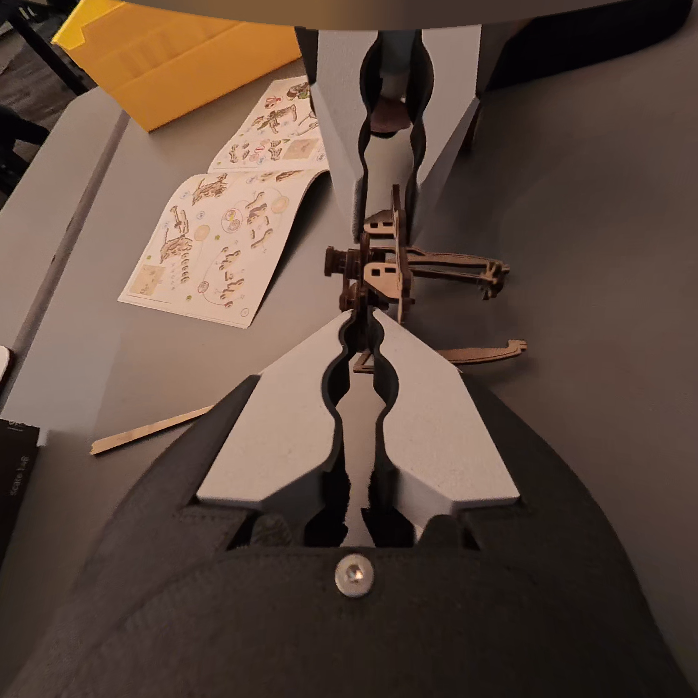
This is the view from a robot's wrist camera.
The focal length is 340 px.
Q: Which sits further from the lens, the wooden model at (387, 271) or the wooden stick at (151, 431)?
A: wooden stick
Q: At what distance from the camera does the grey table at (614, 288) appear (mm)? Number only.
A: 157
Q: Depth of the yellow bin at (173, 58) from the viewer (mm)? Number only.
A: 369
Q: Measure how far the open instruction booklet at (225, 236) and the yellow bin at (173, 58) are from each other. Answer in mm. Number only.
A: 268
